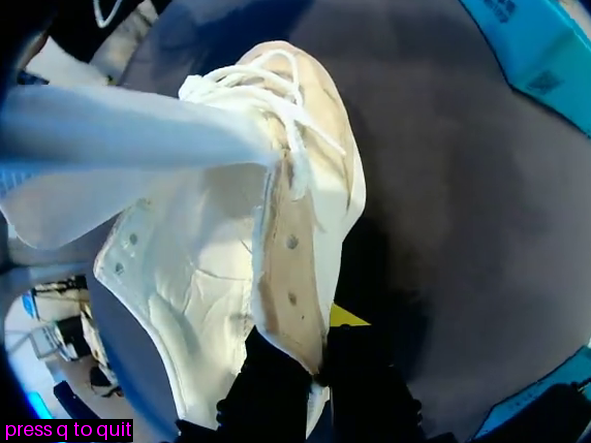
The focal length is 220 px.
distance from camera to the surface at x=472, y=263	0.13m.
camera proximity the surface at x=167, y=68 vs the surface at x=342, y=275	The surface at x=342, y=275.
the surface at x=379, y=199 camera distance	0.15m.
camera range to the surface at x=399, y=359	0.14m.
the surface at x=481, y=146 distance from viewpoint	0.13m.
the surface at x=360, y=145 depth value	0.16m.
